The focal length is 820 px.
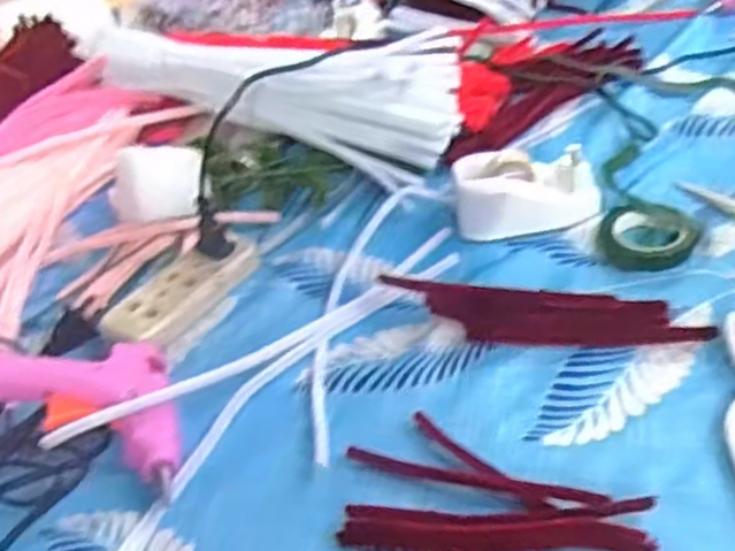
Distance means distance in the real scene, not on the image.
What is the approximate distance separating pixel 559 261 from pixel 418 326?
0.355ft

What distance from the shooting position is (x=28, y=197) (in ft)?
2.094

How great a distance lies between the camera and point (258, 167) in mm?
662

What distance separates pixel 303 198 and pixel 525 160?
176 mm

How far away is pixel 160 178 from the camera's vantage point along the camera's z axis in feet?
1.833

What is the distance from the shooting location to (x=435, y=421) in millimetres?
452

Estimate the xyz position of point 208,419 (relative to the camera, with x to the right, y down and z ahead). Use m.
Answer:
(-0.089, 0.082, 0.478)

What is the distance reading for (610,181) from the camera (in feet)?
1.948

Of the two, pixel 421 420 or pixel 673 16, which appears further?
pixel 673 16

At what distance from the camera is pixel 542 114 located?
0.691 meters

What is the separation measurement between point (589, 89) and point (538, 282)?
258 mm

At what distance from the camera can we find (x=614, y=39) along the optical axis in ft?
2.541

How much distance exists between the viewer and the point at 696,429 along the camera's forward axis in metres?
0.416

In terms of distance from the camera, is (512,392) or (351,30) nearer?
(512,392)

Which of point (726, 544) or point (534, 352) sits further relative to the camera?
point (534, 352)

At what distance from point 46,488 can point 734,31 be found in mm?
696

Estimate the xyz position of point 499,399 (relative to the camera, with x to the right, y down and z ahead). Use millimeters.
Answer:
(75, 70, 458)

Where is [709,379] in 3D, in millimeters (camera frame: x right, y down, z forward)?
(191, 58, 441)

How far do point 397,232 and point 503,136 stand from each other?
14.7 centimetres

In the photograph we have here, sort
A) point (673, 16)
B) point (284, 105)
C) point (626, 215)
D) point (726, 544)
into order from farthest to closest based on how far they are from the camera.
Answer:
1. point (673, 16)
2. point (284, 105)
3. point (626, 215)
4. point (726, 544)

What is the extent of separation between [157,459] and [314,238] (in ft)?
0.728

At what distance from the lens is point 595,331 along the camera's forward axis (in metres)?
0.486

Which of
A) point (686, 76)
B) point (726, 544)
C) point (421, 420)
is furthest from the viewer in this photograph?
point (686, 76)
